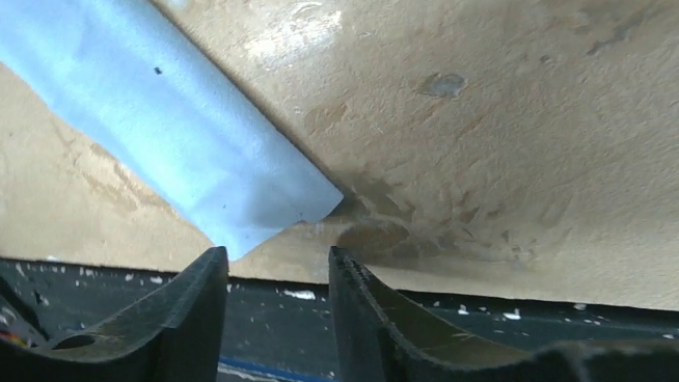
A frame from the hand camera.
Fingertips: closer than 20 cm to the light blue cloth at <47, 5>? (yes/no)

yes

